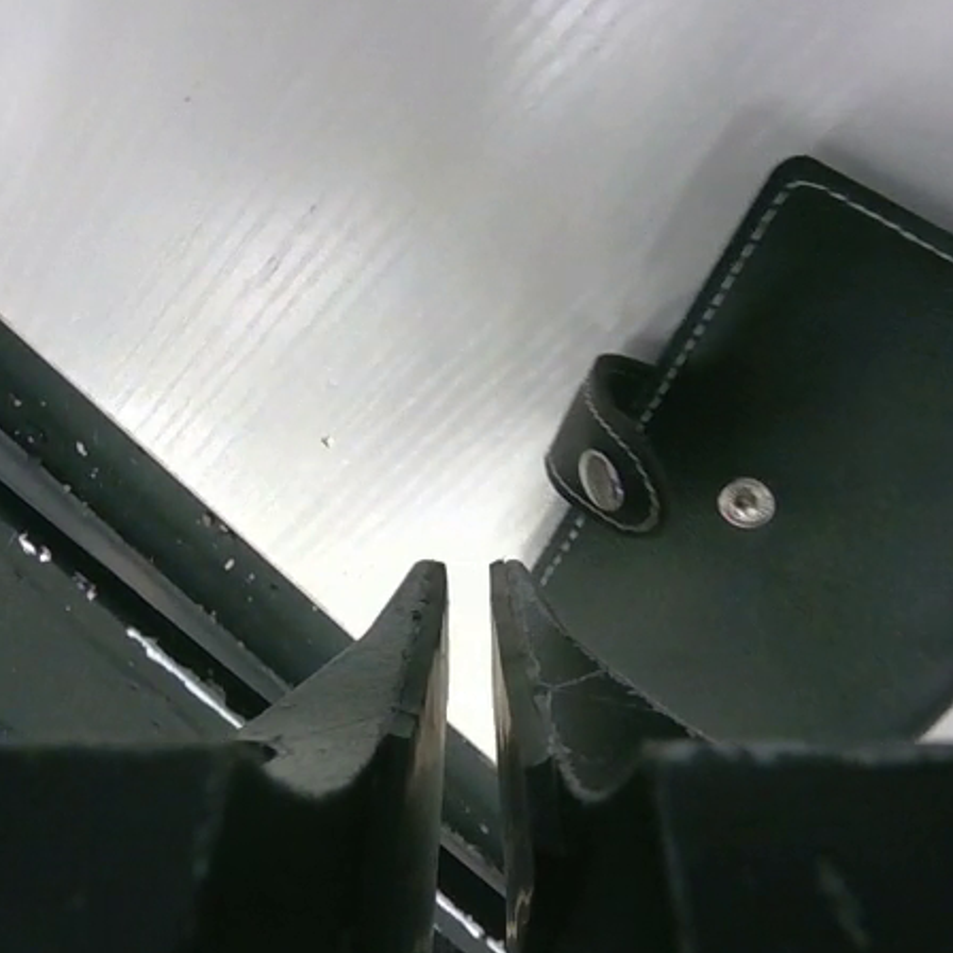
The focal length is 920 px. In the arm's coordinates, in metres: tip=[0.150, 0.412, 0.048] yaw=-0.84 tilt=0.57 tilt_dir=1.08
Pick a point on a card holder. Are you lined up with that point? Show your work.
Card holder: pixel (896, 428)
Going straight down, the gripper lands at: (510, 489)
Offset right in the picture: about 0.067 m
Offset up in the picture: about 0.022 m
Picture right, in the arm's axes = (cos(yaw), sin(yaw)) = (cos(-0.84), sin(-0.84)) = (0.667, -0.745)
Picture up, in the arm's axes = (-sin(yaw), cos(yaw)) = (0.745, 0.667)
Move = offset right * picture right + offset up * picture up = 0.067 * (0.667, -0.745) + 0.022 * (0.745, 0.667) = (0.061, -0.035) m
New position = tip + move = (0.150, 0.412) + (0.061, -0.035) = (0.211, 0.377) m
Distance to move = sqrt(0.061^2 + (-0.035)^2) = 0.070 m
Lined up (within 0.02 m)? 0.070 >= 0.02, so no
